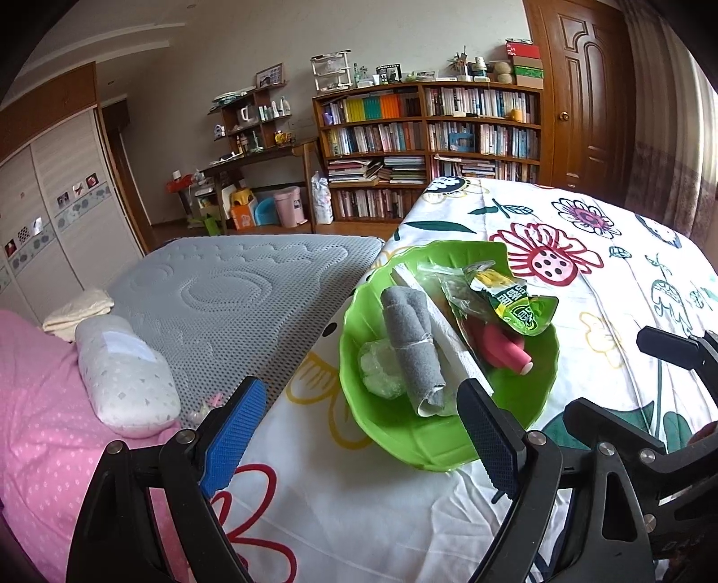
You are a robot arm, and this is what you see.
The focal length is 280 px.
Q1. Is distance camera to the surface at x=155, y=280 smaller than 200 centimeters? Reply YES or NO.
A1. YES

